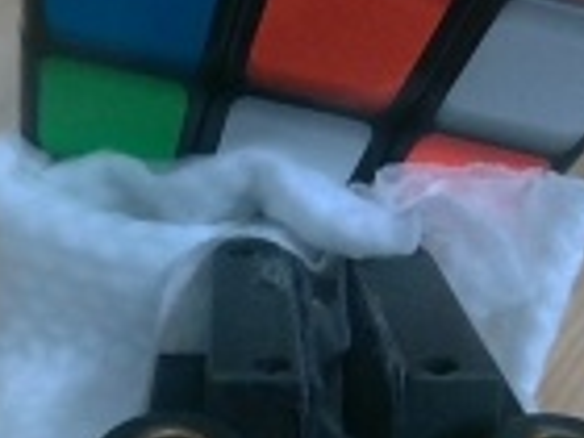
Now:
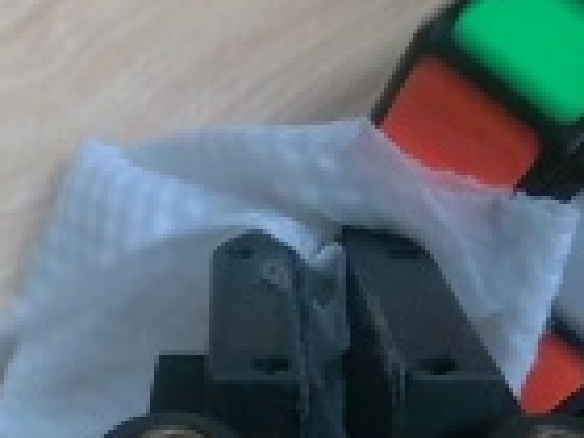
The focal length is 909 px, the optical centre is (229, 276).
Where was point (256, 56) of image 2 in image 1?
out of view
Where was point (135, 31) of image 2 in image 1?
out of view
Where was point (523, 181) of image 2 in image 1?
moved
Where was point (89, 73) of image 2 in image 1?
out of view
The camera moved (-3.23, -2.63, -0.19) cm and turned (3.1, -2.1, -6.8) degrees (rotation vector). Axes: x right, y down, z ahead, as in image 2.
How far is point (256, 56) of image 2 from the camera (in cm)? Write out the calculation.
Match in image 1: out of view, so can't triangulate
Depth ≈ 15.4 cm
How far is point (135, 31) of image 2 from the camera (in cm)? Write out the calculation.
Match in image 1: out of view, so can't triangulate
Depth ≈ 15.0 cm
